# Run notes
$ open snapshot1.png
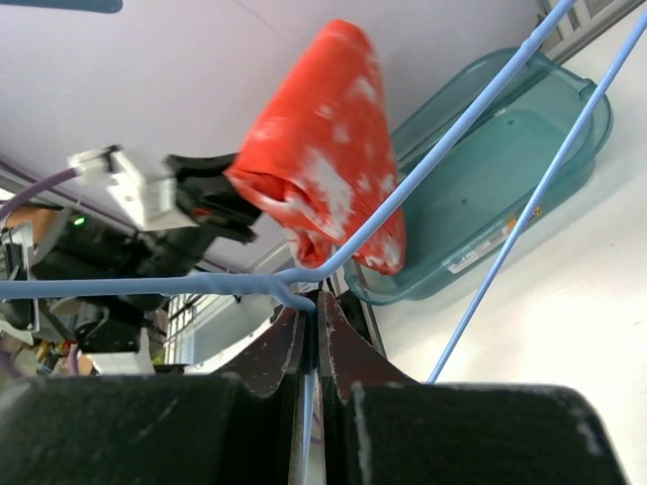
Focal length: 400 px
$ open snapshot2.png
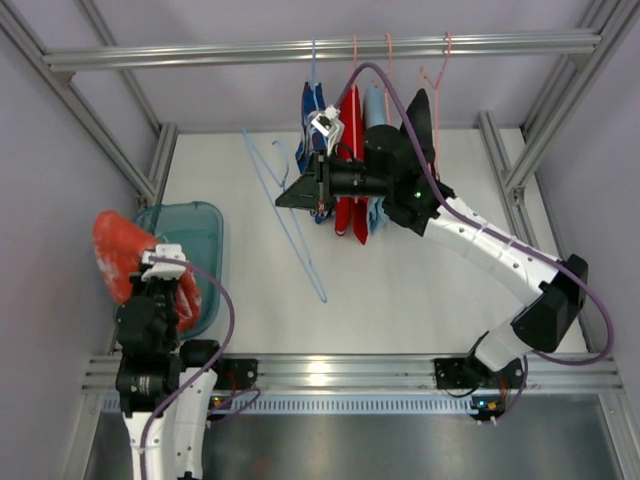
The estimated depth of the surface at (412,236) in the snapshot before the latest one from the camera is 24 inches.
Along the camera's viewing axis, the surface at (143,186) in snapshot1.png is 11 inches out.
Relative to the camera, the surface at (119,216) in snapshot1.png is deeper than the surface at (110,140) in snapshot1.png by 4 inches.
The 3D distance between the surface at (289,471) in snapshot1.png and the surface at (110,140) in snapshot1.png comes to 26 inches.
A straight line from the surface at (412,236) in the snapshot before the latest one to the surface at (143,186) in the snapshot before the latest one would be 17 inches long.
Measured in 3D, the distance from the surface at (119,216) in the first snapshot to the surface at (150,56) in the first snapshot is 12 inches.
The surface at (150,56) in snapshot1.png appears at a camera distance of 21 inches.
